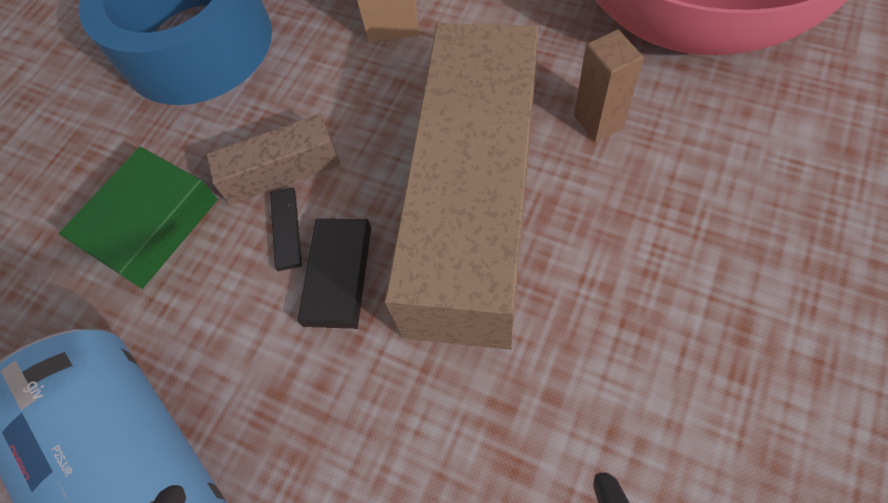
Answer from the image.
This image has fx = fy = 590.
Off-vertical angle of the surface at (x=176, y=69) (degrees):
0
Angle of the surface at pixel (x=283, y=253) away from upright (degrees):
90
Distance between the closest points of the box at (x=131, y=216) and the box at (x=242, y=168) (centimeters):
0.6
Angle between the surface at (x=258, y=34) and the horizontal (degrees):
90
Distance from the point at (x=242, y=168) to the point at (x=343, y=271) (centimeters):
8.6
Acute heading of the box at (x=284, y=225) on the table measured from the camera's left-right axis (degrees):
80
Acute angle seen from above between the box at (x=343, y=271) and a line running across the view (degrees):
86
